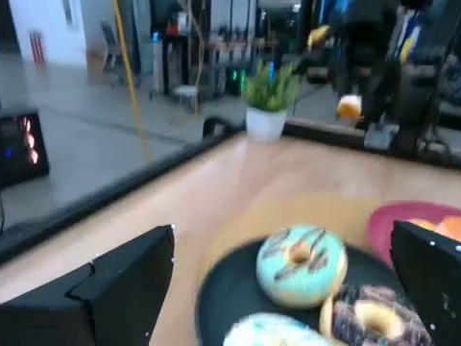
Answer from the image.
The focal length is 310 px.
- how much distance between gripper fingers and the black plate at x=220, y=298
A rough figure will do. Reply in plain English.
- 18 centimetres from the fingertips.
- Is the pointing axis of your fingers within 4.8 centimetres of the teal donut at x=302, y=264? Answer yes or no.
- no
- Quick check: fingertips to the teal donut at x=302, y=264, along the approach axis, how far? A rough figure will do. Reply in plain English.
- About 13 centimetres.
